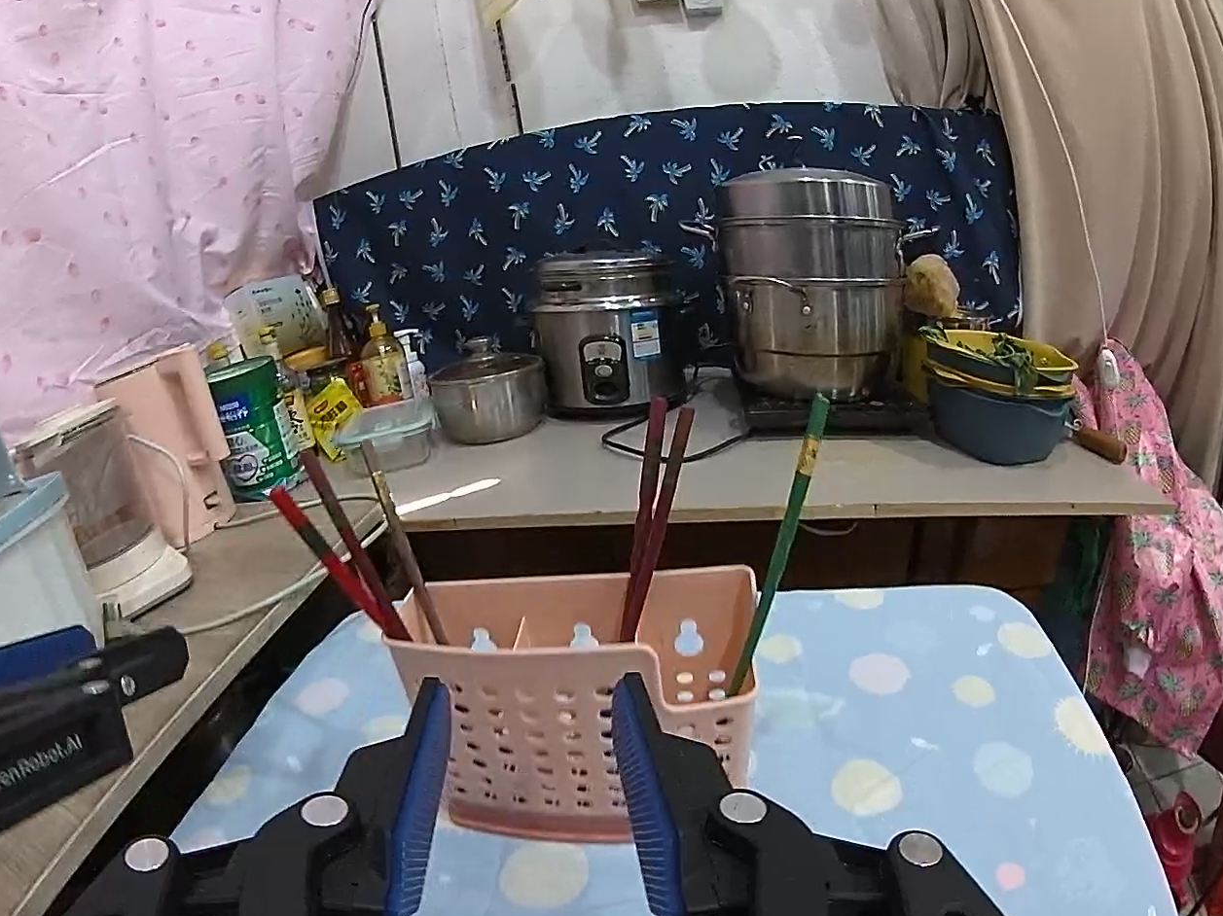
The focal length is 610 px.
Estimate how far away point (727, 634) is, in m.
0.319
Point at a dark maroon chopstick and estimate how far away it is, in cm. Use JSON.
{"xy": [653, 549], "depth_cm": 29.8}
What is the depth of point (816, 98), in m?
0.879
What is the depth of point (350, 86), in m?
1.033
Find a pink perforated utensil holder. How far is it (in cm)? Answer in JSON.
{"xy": [539, 664], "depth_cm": 27.4}
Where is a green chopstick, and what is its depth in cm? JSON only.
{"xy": [820, 405], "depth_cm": 26.3}
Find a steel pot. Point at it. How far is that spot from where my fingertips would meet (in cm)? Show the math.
Where the fingertips would meet: at (535, 713), depth ≈ 12.9 cm
Steel pot: at (490, 396), depth ≈ 90.0 cm
Ahead = object depth − fingertip depth = 90.0 − 12.9 = 77.1 cm
Right of the fingertips ≈ -6.1 cm
Down from the fingertips ≈ -26.6 cm
Total distance = √(ahead² + right² + down²) = √(77.1² + (-6.1)² + (-26.6)²) = 81.8 cm
